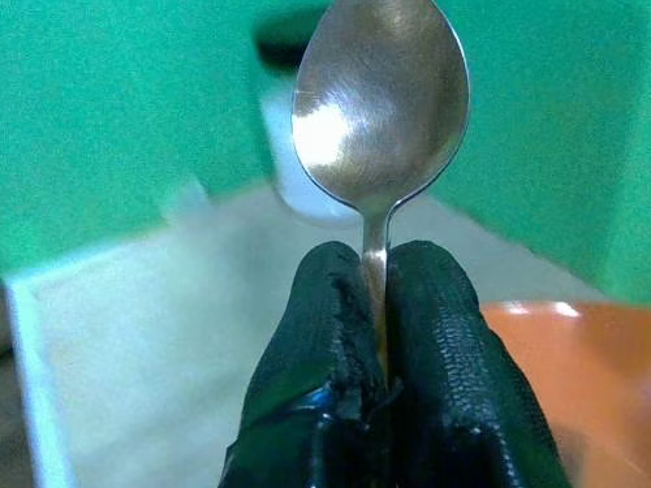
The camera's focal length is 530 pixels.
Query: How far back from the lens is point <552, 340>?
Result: 26.5 centimetres
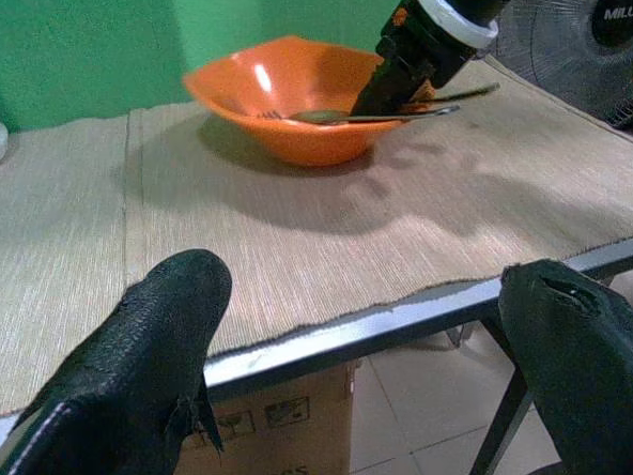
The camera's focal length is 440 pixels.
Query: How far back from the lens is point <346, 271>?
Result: 25.5 centimetres
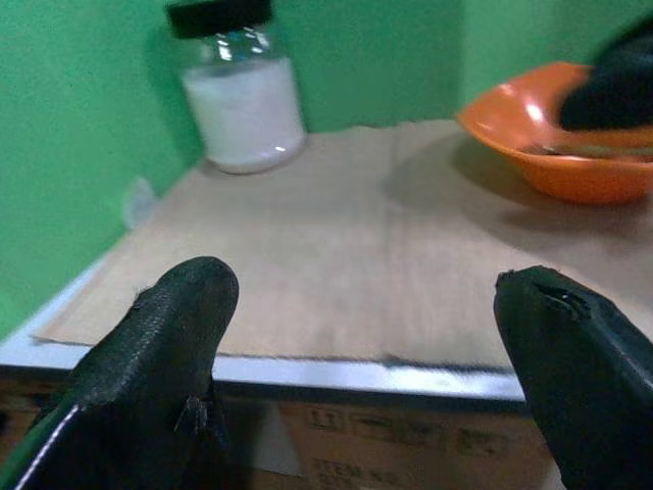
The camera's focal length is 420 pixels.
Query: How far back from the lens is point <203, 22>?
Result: 33.1 centimetres
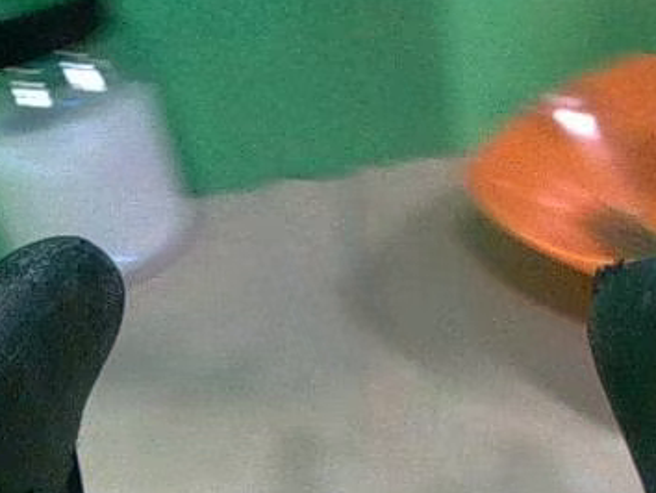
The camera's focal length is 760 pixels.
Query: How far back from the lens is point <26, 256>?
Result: 8.9 centimetres
